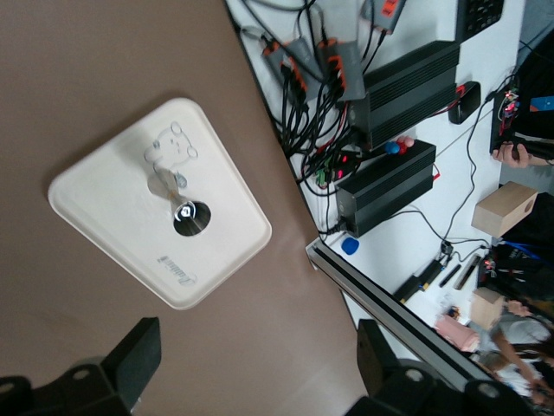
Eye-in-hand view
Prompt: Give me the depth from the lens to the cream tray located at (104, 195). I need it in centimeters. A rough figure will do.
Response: 43

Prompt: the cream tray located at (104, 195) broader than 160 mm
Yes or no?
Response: yes

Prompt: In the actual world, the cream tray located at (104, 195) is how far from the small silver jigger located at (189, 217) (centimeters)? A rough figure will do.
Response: 14

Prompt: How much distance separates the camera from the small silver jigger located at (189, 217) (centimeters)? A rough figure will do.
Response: 38

